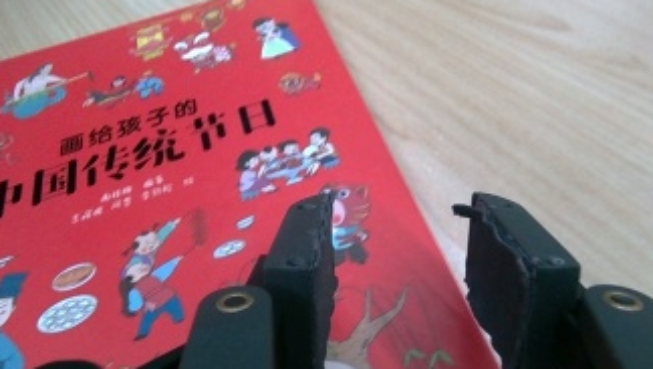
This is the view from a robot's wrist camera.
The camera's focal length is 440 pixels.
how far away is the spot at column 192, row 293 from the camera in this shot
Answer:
13.1 cm
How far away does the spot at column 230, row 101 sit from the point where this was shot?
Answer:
17.8 cm
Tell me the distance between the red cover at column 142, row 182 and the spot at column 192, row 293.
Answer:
5.1 cm
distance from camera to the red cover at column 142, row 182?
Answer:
16.0 cm
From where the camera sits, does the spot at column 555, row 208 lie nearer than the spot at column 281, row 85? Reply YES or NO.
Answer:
YES
